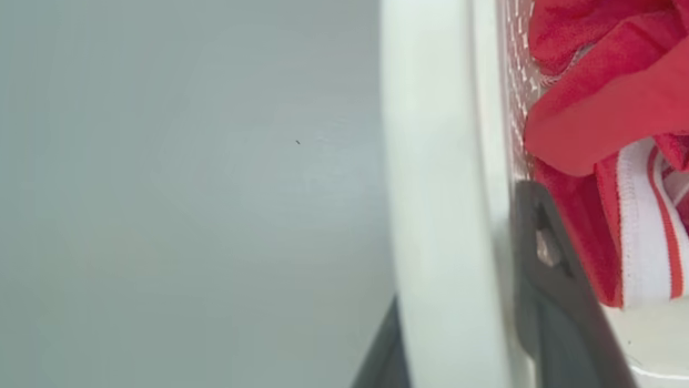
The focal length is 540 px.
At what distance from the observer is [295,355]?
255 millimetres

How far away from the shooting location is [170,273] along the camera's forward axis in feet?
0.883

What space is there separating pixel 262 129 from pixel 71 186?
3.49 inches

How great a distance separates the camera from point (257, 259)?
0.853 feet

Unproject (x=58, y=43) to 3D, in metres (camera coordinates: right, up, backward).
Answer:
(-0.123, 0.067, -0.274)

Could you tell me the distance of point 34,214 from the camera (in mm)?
280

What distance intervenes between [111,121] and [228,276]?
0.086 meters

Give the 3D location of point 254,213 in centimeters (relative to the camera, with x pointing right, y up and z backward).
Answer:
(-3.8, -0.8, -26.0)

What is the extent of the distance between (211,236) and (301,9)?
109 mm

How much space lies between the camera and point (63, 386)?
27.7 cm

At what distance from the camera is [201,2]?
10.24 inches

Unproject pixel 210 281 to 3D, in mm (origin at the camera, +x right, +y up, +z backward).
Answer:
(-57, -39, -265)

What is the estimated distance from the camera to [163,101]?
26.7 cm

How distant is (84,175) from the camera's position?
275 mm

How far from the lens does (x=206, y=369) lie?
26.4 cm

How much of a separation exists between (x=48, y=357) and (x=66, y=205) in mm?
68

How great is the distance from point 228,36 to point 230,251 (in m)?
0.096

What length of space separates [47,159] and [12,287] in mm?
60
